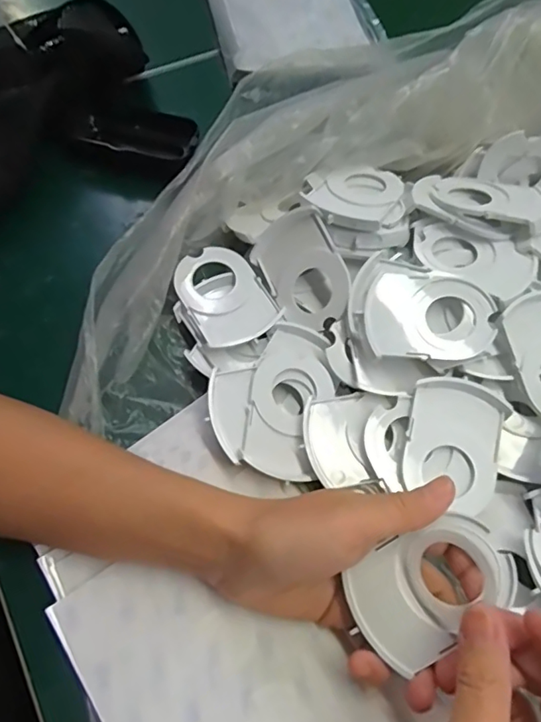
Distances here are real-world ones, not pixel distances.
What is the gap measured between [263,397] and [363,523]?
10.9cm

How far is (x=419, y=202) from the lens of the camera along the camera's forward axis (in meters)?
0.35

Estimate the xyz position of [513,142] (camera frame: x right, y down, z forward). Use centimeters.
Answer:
(16.9, -15.2, 36.0)

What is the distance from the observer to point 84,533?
0.872 ft

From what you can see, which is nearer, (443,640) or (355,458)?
(443,640)

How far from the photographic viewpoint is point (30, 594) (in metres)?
0.28

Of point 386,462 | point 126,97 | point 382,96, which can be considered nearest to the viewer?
point 386,462

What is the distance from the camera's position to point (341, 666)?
26.6 cm

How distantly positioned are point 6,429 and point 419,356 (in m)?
0.23

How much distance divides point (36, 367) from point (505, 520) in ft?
1.13

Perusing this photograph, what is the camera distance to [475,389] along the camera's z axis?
0.31m

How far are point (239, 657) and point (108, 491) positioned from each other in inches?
4.32

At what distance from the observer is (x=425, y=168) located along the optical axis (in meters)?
0.39

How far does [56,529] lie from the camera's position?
0.27m

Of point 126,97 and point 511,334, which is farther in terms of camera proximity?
point 126,97

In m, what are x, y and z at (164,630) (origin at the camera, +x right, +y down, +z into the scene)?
(-0.056, 0.142, 0.272)

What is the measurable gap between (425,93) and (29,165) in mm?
289

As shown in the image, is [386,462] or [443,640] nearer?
[443,640]

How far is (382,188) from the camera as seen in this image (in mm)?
368

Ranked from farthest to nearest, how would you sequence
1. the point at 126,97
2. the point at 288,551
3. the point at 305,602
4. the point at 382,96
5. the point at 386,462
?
the point at 126,97 > the point at 382,96 > the point at 386,462 > the point at 305,602 > the point at 288,551

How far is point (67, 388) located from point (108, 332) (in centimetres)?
4.3

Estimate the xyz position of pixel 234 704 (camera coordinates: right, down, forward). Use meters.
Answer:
(-0.018, 0.170, 0.257)

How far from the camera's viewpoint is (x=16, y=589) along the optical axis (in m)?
0.28
